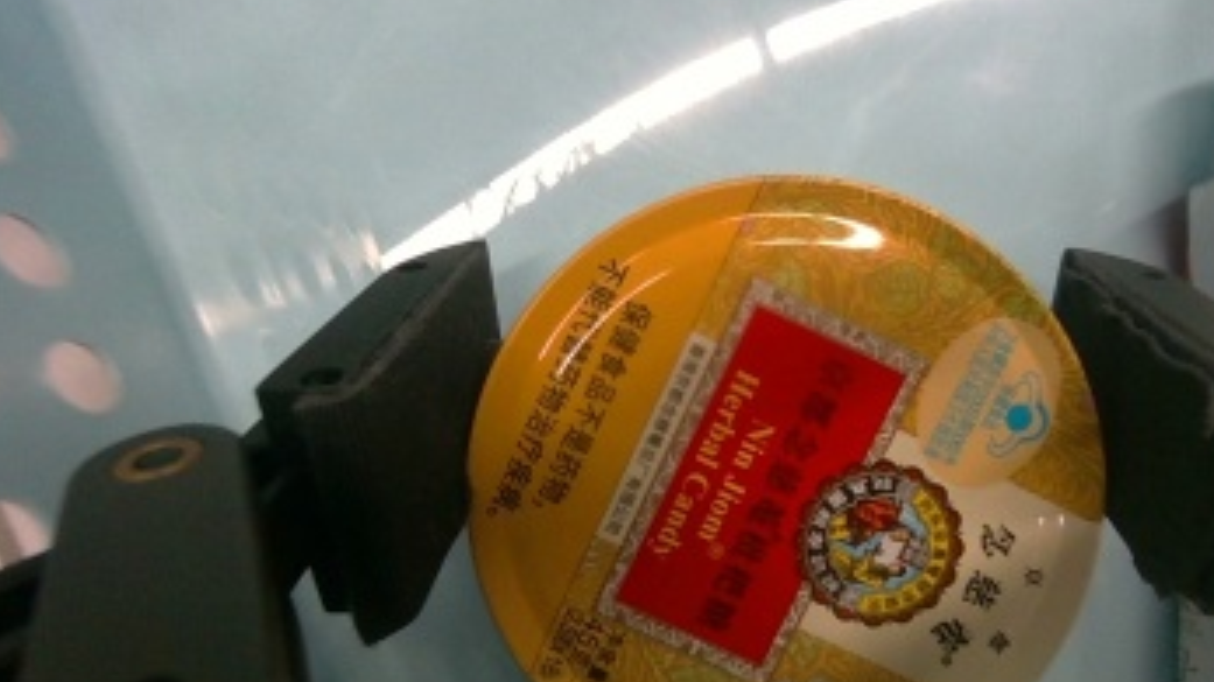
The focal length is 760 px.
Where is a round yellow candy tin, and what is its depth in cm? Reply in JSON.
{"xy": [785, 449], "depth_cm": 7.2}
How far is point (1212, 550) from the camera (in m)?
0.062
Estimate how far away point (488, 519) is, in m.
0.074
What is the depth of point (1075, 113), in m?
0.109
